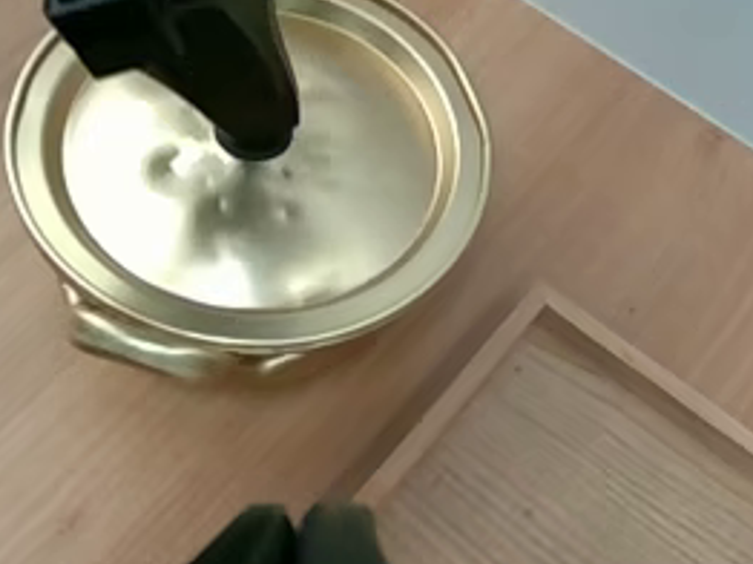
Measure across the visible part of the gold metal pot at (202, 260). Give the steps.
Physical size: about 16.5 cm
Edges: (51, 262), (456, 62)
Size in the image = sqrt((456 - 51)^2 + (262 - 62)^2) = 452 px
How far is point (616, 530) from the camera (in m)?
0.408
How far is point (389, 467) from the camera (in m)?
0.390
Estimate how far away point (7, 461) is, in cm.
39.3
